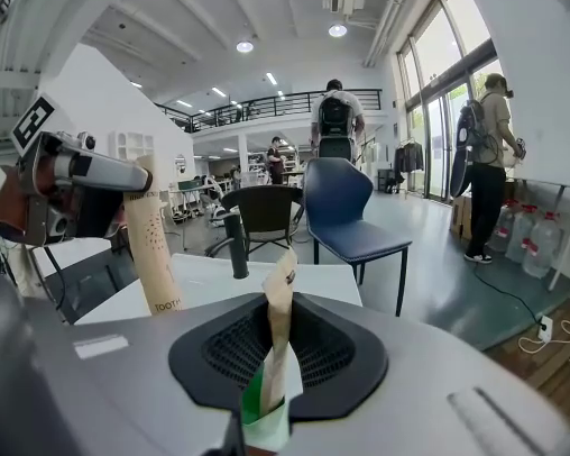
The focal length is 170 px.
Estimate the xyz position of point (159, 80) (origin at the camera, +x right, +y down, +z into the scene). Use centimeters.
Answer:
(-470.2, -534.0, 408.4)

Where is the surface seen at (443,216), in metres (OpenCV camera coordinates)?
(2.529, -0.133, 2.124)

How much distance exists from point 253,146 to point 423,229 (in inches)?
239.85

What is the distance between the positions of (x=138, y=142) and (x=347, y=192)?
150.63 inches

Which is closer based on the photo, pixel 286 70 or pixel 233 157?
pixel 286 70

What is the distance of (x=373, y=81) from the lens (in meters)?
3.892

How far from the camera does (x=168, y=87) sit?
14.251ft

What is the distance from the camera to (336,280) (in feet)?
1.376

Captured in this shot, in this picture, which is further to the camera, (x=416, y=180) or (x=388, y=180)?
(x=388, y=180)

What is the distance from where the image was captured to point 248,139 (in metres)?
5.633

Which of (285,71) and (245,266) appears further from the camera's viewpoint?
(285,71)

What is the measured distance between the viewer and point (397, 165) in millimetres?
3549

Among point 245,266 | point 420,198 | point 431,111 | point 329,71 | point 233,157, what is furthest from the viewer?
point 233,157

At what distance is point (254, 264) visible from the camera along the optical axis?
0.503 metres

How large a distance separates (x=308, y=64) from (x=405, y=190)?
193.91 inches

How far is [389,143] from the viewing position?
4.071 meters

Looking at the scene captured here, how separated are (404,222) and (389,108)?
12.697 ft

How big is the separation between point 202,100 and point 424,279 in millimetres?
7723

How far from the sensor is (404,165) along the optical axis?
3.242 meters

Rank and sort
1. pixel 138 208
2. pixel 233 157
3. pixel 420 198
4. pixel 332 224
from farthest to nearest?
1. pixel 233 157
2. pixel 420 198
3. pixel 332 224
4. pixel 138 208

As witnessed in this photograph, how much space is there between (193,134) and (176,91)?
1.877 meters

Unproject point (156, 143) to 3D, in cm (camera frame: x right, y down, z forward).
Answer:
(-283.4, -179.7, 293.4)

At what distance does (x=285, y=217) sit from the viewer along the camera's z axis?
91.1 cm
